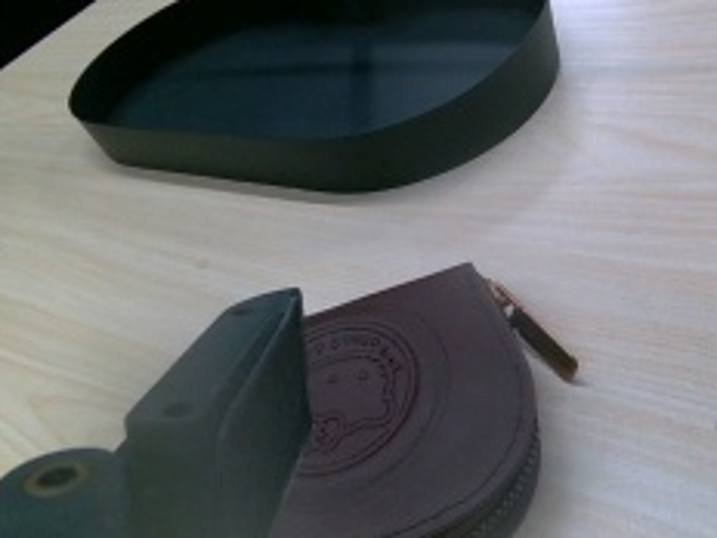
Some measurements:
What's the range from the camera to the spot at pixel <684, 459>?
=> 16.0 centimetres.
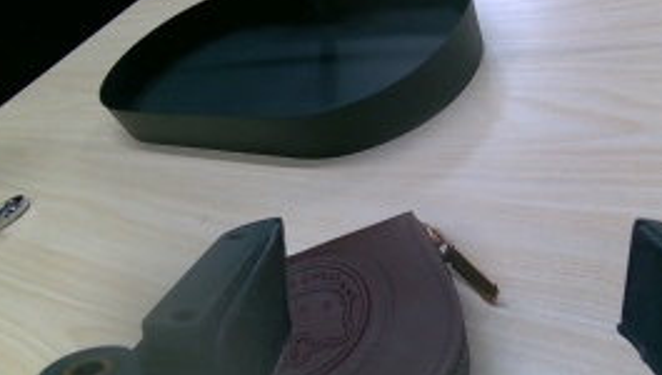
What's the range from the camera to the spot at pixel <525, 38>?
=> 30.3 centimetres.
